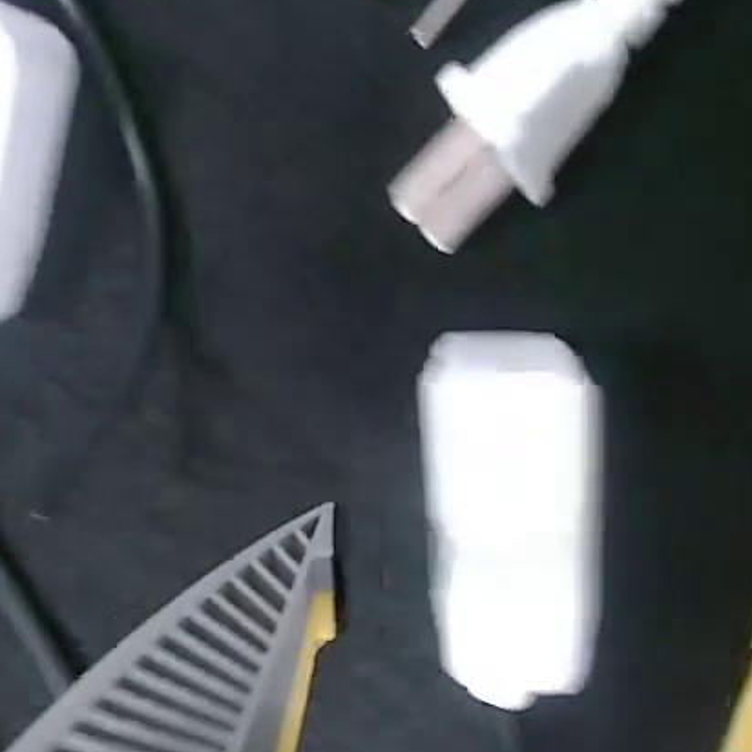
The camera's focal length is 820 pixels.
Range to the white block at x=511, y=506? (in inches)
Estimated at 5.6 inches.
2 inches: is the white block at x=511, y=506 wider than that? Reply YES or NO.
NO
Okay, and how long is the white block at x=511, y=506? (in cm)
About 7.1 centimeters, I think.
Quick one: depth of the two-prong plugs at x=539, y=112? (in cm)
I'd estimate 13.6 centimeters.
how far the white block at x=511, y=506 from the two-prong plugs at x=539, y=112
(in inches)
I'd say 2.6 inches.
